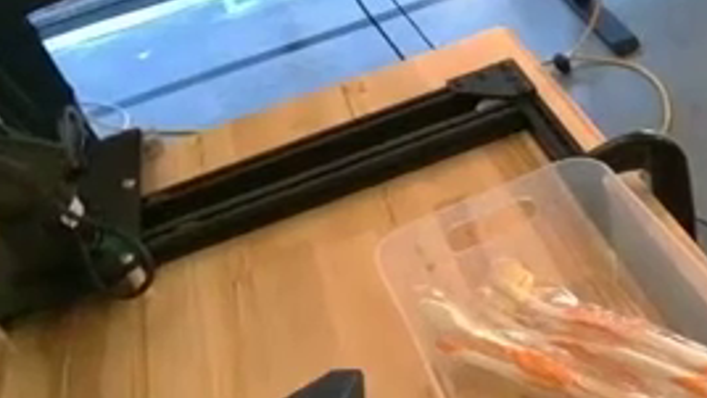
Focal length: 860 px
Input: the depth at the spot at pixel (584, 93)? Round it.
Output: Maybe 2.35 m.
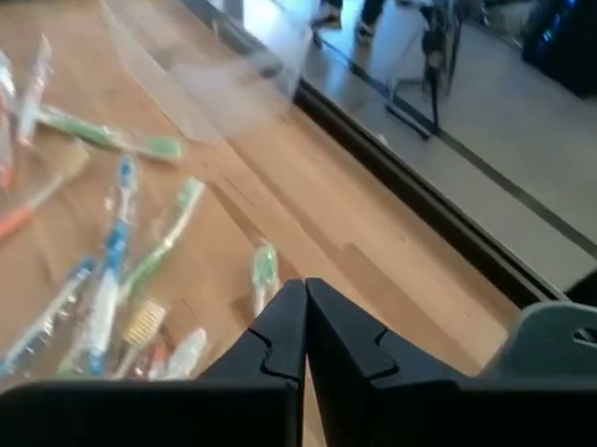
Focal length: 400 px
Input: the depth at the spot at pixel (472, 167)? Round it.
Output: Maybe 1.81 m.
